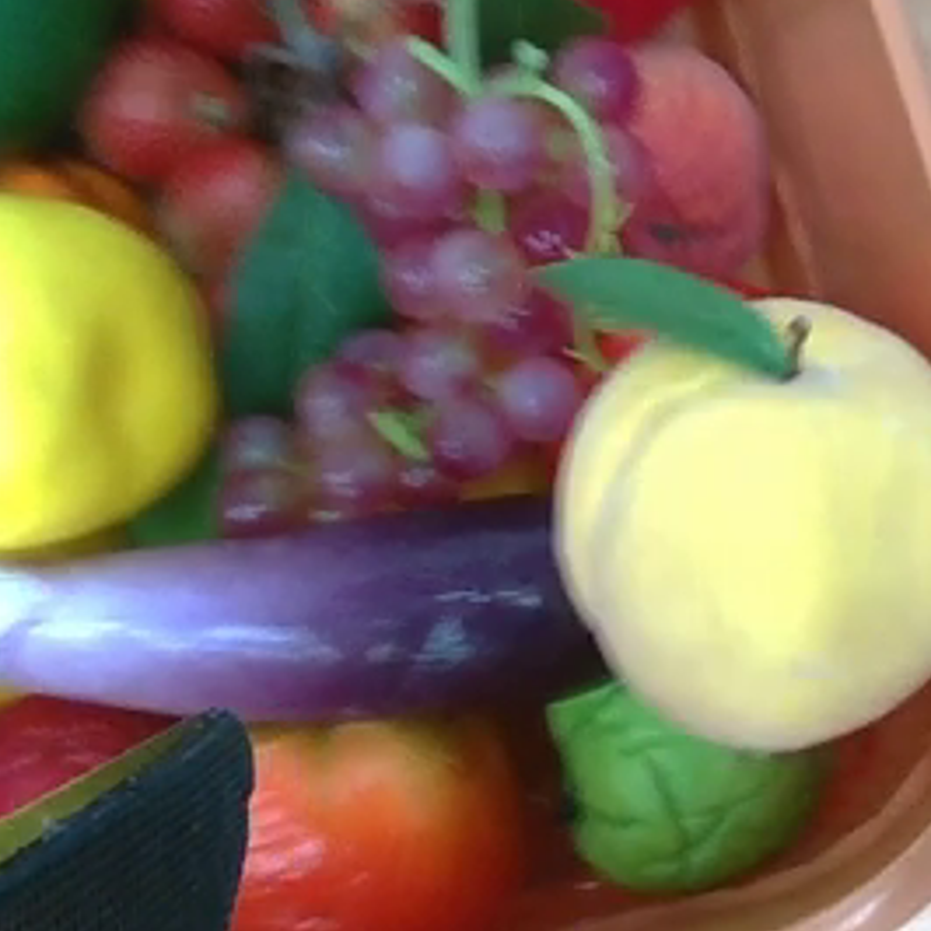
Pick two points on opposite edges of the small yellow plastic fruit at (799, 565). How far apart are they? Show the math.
True span ≈ 6.6 cm
Endpoints: (693, 351), (874, 715)
Apparent span = √((874 − 693)² + (715 − 351)²) = 407 px
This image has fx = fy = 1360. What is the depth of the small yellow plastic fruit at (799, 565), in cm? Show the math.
Distance from the camera = focal length × true span / apparent span = 1360 × 6.6 / 407 = 22.1 cm
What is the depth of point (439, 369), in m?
0.29
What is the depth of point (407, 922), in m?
0.29
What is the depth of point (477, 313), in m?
0.27
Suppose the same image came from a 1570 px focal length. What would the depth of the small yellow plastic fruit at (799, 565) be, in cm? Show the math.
Distance from the camera = focal length × true span / apparent span = 1570 × 6.6 / 407 = 25.5 cm
